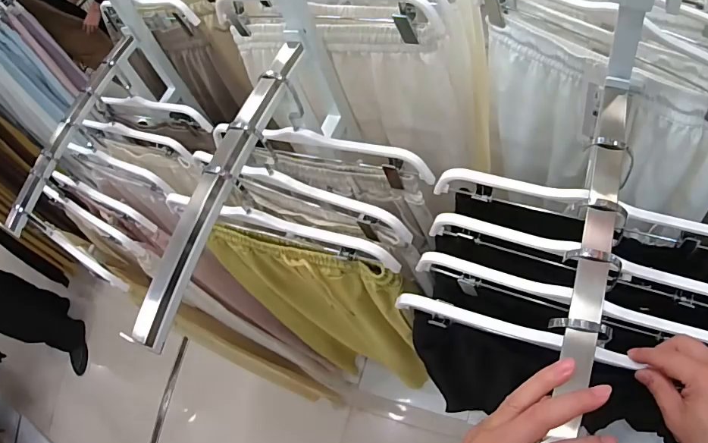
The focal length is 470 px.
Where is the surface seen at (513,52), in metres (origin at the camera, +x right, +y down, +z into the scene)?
(0.190, -0.213, 0.529)

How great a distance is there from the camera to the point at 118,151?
87.2 cm

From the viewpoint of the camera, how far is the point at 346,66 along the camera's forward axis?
0.63 metres

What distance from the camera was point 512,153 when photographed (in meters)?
0.68

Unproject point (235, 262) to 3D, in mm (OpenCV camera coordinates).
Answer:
(-213, 71, 806)

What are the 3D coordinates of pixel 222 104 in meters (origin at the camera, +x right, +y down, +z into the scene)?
(-0.255, -0.212, 0.836)

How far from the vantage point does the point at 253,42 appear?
66.9 cm

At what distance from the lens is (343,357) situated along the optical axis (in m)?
1.39

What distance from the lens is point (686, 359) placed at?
0.32 metres

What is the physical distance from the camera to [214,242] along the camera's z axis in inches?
27.80

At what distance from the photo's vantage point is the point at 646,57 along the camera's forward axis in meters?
0.44

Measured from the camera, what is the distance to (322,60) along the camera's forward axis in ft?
2.00

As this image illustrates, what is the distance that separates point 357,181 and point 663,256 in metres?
0.42
